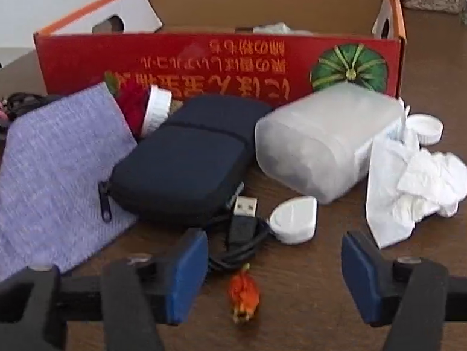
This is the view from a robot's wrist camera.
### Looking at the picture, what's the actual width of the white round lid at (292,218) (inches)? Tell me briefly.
The span of the white round lid at (292,218) from edge to edge is 1.0 inches.

